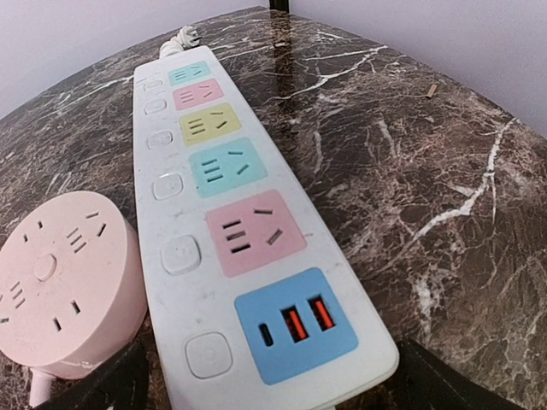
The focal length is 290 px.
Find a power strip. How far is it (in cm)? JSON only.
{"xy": [267, 322], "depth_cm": 9.4}
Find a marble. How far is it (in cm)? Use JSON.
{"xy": [426, 187], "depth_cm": 16.1}
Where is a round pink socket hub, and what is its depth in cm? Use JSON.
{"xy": [73, 296], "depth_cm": 10.5}
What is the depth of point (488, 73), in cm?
25.0
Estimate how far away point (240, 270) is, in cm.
10.7
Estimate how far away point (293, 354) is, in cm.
8.6
